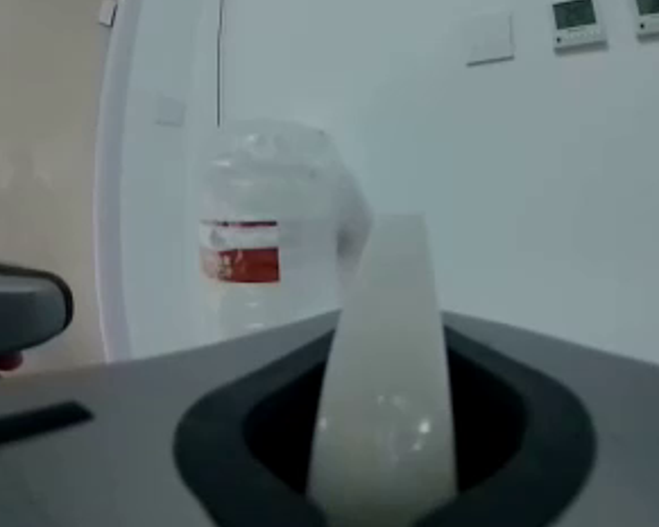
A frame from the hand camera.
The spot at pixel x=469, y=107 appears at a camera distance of 50 cm.
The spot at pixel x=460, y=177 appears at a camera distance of 54 cm.
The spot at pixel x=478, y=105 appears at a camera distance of 49 cm.
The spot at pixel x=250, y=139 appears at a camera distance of 50 cm.
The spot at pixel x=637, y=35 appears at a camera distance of 30 cm.
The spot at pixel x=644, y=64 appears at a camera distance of 31 cm.
